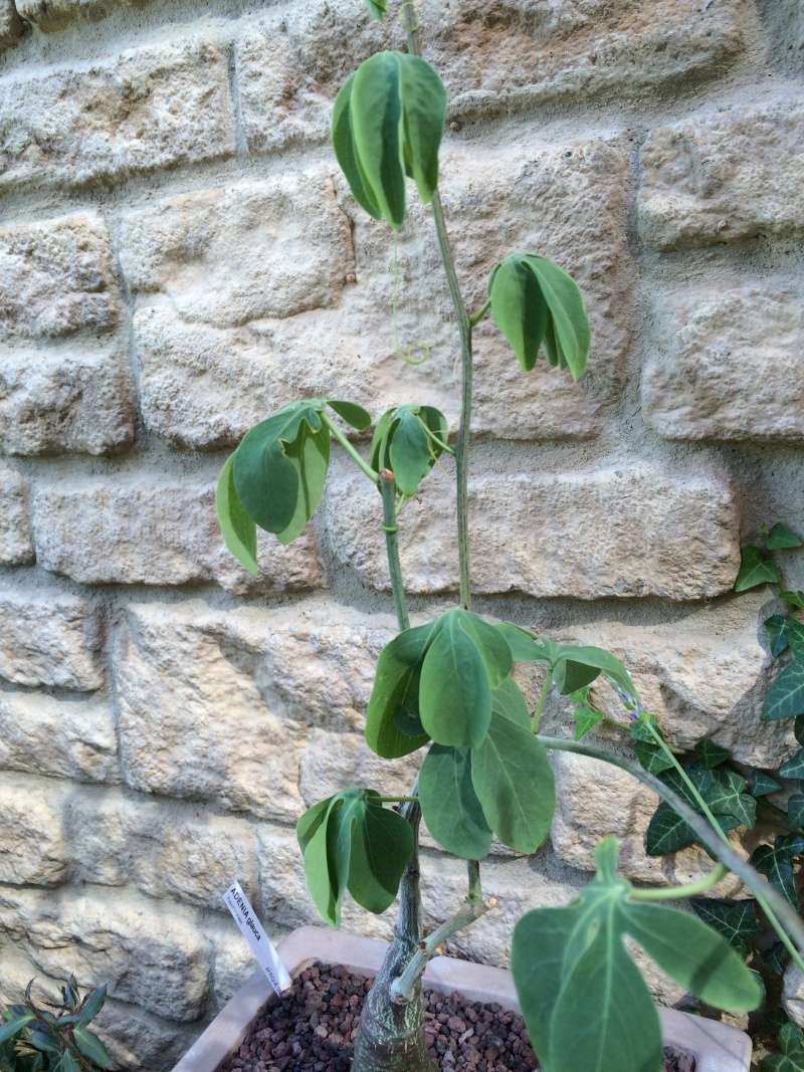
3D dist the white plastic label near (256, 938) to the green stem near (394, 547): 381 millimeters
depth offset the white plastic label near (256, 938) relative to the drooping leaf near (513, 778): 279 millimeters
which farther the limestone block near (408, 313) or the green stem near (394, 547): the limestone block
